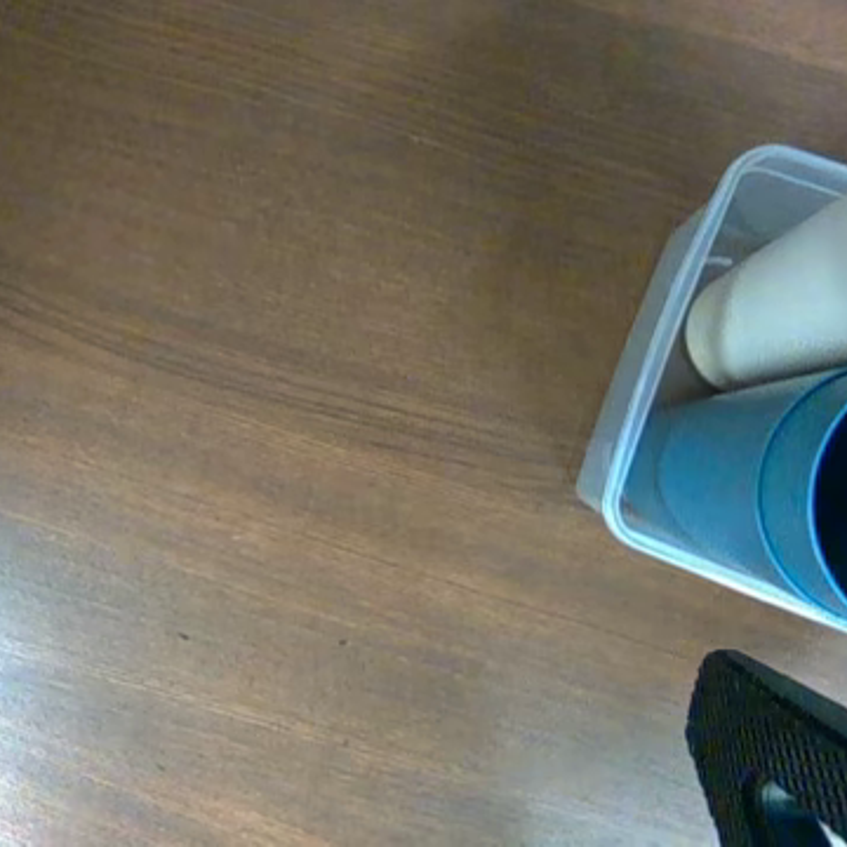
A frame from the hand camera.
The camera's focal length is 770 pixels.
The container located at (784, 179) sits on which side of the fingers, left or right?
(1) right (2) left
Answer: 1
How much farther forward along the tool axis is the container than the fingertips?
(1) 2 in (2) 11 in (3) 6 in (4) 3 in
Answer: 2
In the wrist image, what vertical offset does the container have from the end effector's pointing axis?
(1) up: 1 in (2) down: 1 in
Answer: 1
